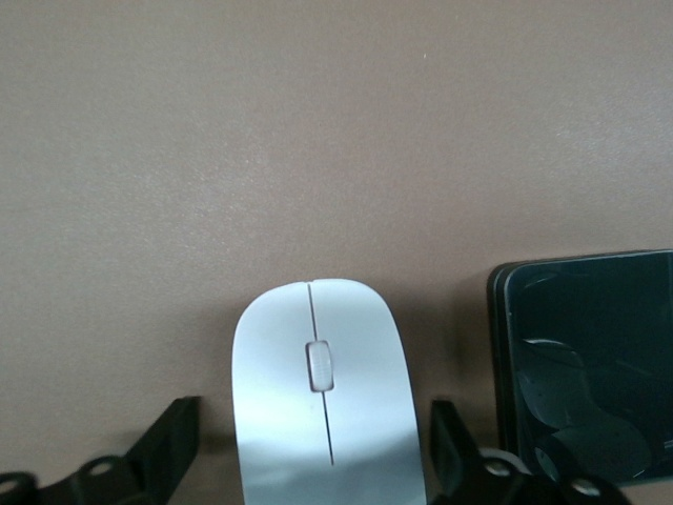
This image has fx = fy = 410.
What is the distance between the spot at pixel [485, 190] and the spot at pixel [310, 85], measured point to point (centimeters)? Reply in plain English.

Straight-line distance, the spot at pixel [485, 190] to the spot at pixel [310, 85]: 7.8 centimeters.

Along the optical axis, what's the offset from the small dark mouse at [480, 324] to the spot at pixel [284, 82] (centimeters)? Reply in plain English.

I don't see the small dark mouse anywhere in the frame.

Of the spot at pixel [528, 257] and the white mouse, which sits deeper in the scene? Reply in plain English.

Between the spot at pixel [528, 257] and the white mouse, the object deeper in the scene is the spot at pixel [528, 257].

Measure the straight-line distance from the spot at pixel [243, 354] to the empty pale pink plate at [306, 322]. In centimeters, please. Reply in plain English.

I don't see the empty pale pink plate anywhere in the frame.

